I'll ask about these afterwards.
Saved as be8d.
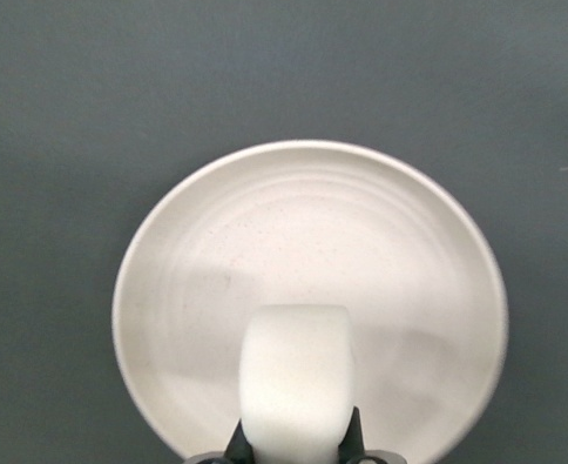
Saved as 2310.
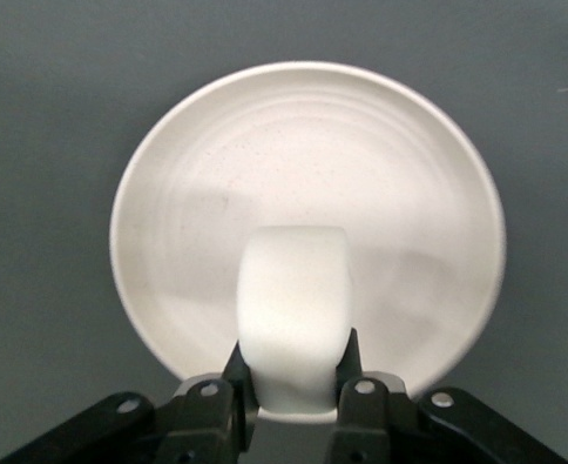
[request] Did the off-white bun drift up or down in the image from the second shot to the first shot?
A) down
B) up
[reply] A) down
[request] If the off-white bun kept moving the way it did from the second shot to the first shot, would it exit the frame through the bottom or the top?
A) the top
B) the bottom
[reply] B) the bottom
